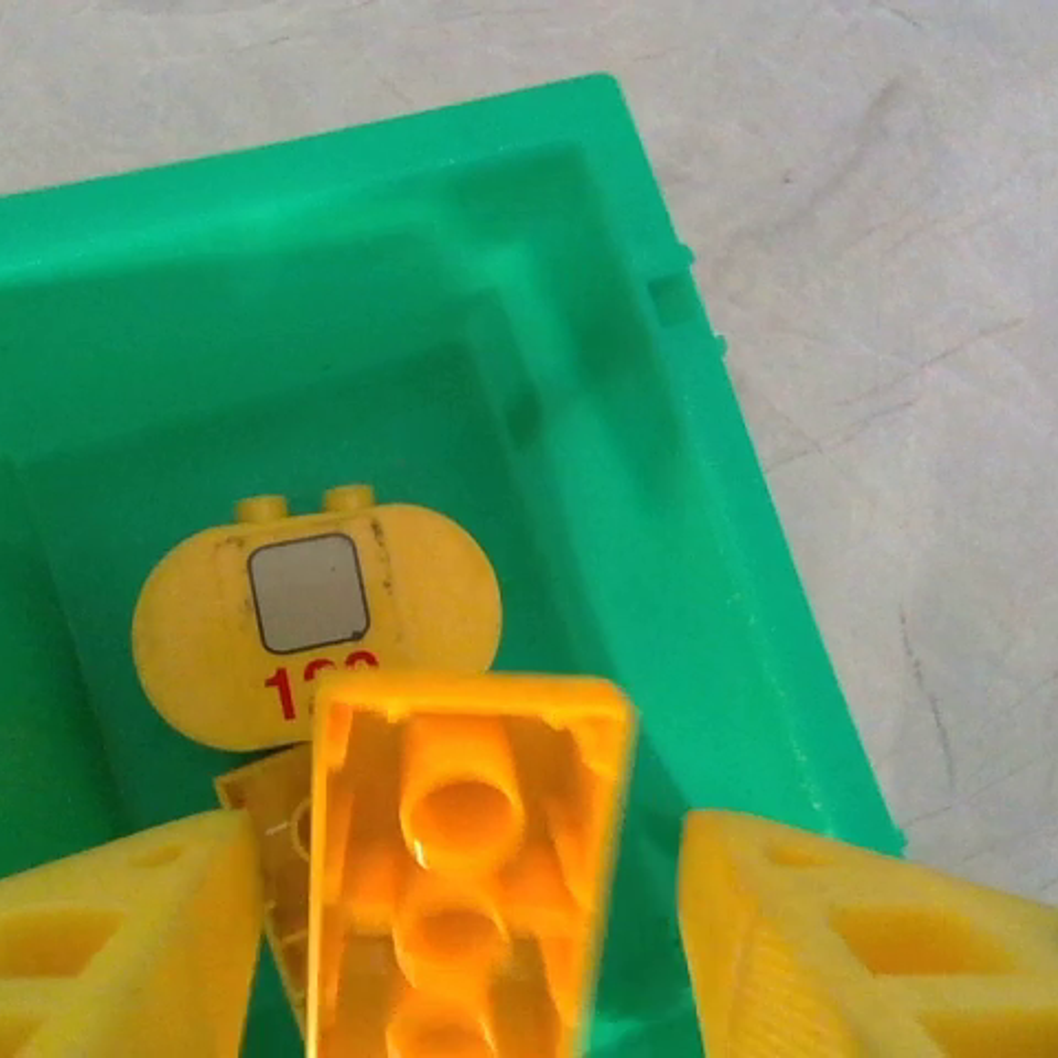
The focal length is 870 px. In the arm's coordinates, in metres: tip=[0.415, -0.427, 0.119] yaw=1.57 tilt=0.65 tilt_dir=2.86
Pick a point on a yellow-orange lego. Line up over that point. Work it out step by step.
Yellow-orange lego: pixel (466, 871)
Going straight down, the gripper lands at: (470, 859)
Error right in the image ≈ -0.001 m
Error up in the image ≈ -0.002 m
Image right, in the arm's axes = (cos(yaw), sin(yaw)) = (cos(1.57), sin(1.57)) = (0.001, 1.000)
Image up, in the arm's axes = (-sin(yaw), cos(yaw)) = (-1.000, 0.001)
Move = error right * image right + error up * image up = -0.001 * (0.001, 1.000) + (-0.002) * (-1.000, 0.001) = (0.002, -0.001) m
Goal = tip + move = (0.415, -0.427) + (0.002, -0.001) = (0.417, -0.428) m
Length of the move = sqrt(0.002^2 + (-0.001)^2) = 0.002 m
Lined up to begin with (within 0.02 m)? 0.002 < 0.02, so yes
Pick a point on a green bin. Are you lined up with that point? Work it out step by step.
Green bin: pixel (697, 574)
Going straight down, the gripper lands at: (470, 859)
Error right in the image ≈ 0.039 m
Error up in the image ≈ 0.034 m
Image right, in the arm's axes = (cos(yaw), sin(yaw)) = (cos(1.57), sin(1.57)) = (0.001, 1.000)
Image up, in the arm's axes = (-sin(yaw), cos(yaw)) = (-1.000, 0.001)
Move = error right * image right + error up * image up = 0.039 * (0.001, 1.000) + 0.034 * (-1.000, 0.001) = (-0.034, 0.039) m
Goal = tip + move = (0.415, -0.427) + (-0.034, 0.039) = (0.381, -0.388) m
Length of the move = sqrt((-0.034)^2 + 0.039^2) = 0.052 m
Lined up (within 0.02 m)? 0.052 >= 0.02, so no
